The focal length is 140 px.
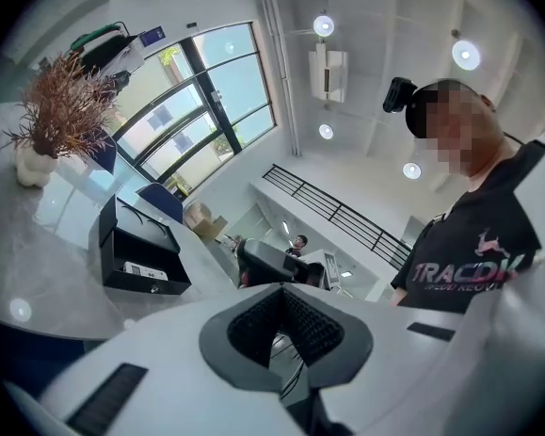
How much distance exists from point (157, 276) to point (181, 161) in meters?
3.88

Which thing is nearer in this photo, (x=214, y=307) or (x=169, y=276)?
(x=214, y=307)

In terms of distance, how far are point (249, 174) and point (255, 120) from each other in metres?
1.81

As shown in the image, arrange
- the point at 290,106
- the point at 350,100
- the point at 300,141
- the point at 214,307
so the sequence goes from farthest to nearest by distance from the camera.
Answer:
the point at 300,141
the point at 290,106
the point at 350,100
the point at 214,307

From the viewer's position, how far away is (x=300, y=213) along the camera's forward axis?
14.239 ft

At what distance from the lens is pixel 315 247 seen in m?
4.88

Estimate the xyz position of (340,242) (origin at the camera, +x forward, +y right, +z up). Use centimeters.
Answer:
(373.4, 190.2, -70.6)

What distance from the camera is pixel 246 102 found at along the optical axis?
331.2cm

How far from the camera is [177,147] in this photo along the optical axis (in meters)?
2.96

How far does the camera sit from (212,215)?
460.5cm

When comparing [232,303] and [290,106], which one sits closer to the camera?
[232,303]

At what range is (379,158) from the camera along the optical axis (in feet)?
12.16

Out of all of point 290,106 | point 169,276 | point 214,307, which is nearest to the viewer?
point 214,307

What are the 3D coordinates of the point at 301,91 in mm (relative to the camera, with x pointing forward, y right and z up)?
(3414, 860, 3903)

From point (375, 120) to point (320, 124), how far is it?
75.43 inches

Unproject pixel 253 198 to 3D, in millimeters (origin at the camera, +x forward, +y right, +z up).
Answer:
(5537, -746, 778)

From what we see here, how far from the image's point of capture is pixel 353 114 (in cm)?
318.4

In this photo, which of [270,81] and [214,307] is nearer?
[214,307]

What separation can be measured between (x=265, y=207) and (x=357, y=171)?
3633mm

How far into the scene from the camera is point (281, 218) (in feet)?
17.44

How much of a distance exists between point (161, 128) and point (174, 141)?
17.93 inches

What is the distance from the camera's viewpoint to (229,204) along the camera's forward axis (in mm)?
4866

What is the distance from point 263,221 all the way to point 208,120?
4342 millimetres
